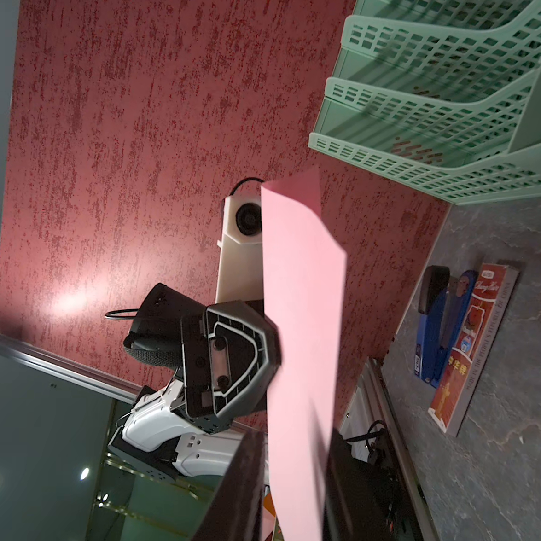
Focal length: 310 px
> To centre the blue stapler in a zoomed-in view, which direction should the view window pan, left or right?
(A) right (B) left
A
> Swinging the camera left or right would put the blue stapler farther from the centre of view. Which is it?
(A) left (B) right
A
> If the robot shifts sideways to the camera's right, does it go away from or toward the red narrow box seen at (471, 345)?
(A) away from (B) toward
B
